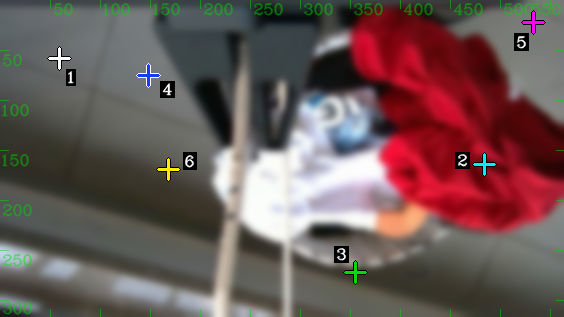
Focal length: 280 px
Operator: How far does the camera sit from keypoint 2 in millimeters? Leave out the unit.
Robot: 342
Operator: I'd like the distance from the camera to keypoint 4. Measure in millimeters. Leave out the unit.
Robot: 658
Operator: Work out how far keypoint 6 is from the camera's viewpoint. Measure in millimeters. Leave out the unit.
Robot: 701
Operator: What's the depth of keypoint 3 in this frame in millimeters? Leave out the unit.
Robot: 801
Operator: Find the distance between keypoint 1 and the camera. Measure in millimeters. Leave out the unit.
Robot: 629
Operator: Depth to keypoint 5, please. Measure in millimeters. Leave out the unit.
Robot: 758
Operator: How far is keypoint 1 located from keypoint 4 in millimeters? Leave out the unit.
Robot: 189
